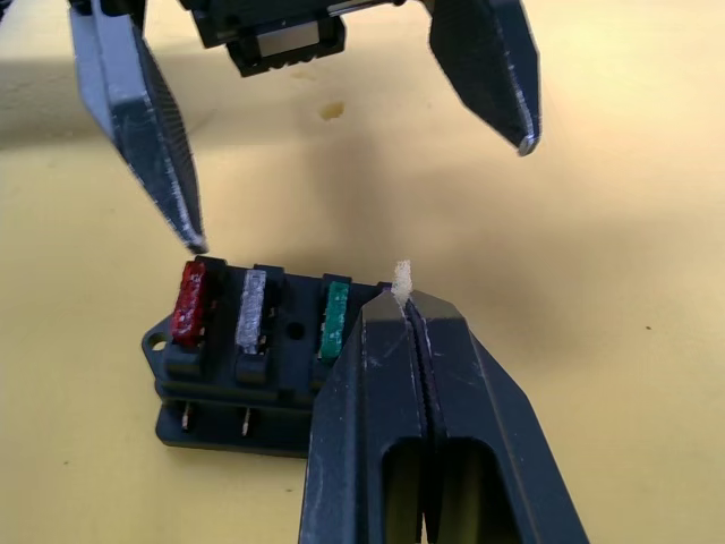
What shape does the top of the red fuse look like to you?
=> A narrow rectangle
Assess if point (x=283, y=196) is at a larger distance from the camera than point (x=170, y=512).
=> yes
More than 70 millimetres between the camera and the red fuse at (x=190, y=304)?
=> yes
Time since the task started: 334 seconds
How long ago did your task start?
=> 334 seconds
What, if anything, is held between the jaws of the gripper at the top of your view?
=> Nothing is held between those jaws; they are open and empty.
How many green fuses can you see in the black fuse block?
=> I can see one green fuse.
